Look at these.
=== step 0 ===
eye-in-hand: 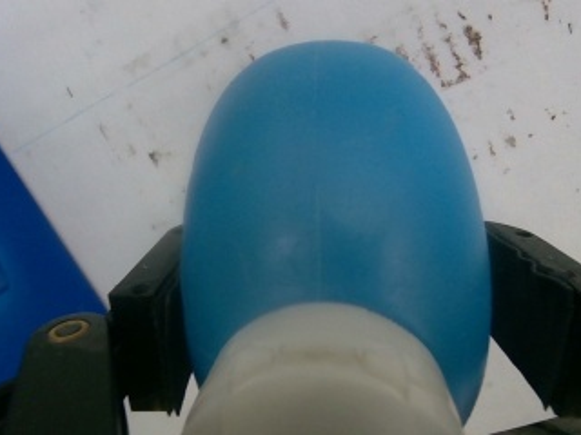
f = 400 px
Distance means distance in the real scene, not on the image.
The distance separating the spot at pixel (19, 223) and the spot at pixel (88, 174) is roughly 4.6 cm.
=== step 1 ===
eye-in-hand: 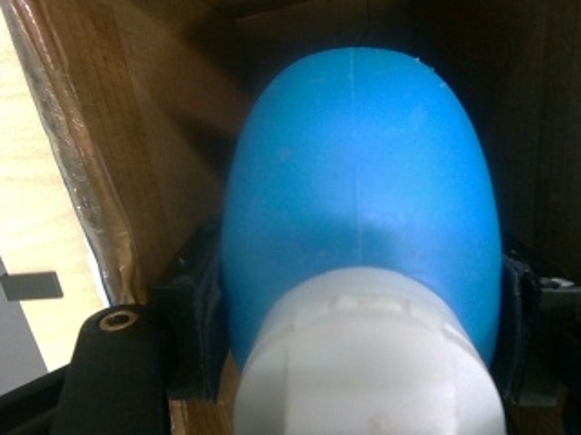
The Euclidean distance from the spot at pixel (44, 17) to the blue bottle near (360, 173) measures 5.8 cm.
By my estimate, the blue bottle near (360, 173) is 6.8 cm from the camera.
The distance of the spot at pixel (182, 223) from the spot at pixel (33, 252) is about 26.1 cm.
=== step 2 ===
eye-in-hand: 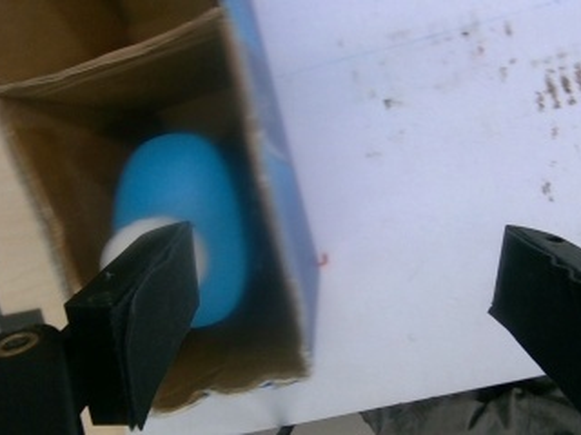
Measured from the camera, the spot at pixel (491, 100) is 29.7 cm away.
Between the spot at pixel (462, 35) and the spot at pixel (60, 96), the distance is 27.1 cm.
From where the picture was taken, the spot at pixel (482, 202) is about 31.1 cm away.
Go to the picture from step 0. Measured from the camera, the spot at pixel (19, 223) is 23.0 cm away.
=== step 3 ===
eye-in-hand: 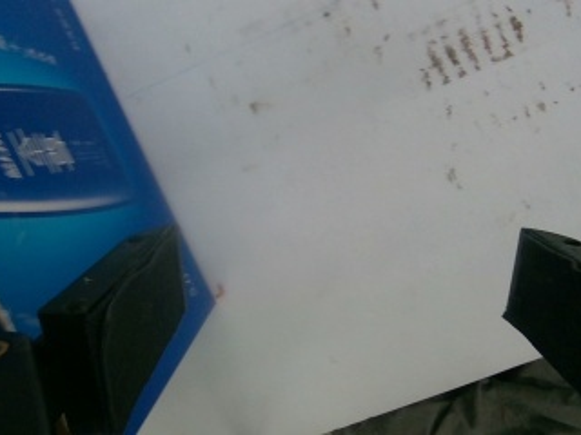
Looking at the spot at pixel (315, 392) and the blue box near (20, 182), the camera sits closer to the blue box near (20, 182).
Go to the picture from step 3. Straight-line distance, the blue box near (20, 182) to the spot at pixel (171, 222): 12.9 cm.
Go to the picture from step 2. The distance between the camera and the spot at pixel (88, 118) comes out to 21.3 cm.
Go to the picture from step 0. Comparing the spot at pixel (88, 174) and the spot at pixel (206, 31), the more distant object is the spot at pixel (88, 174).
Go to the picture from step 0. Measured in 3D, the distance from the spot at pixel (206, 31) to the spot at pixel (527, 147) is 17.8 cm.
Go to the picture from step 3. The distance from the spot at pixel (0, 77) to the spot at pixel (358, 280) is 23.5 cm.
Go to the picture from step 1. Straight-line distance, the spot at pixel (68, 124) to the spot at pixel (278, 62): 16.3 cm.
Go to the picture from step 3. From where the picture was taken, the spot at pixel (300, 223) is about 28.4 cm away.
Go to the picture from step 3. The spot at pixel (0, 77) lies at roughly 16.5 cm from the camera.
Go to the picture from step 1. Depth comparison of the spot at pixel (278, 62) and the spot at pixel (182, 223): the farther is the spot at pixel (278, 62).
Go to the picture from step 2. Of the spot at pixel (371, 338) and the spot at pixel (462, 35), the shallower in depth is the spot at pixel (462, 35).
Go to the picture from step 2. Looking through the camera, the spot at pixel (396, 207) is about 31.7 cm away.
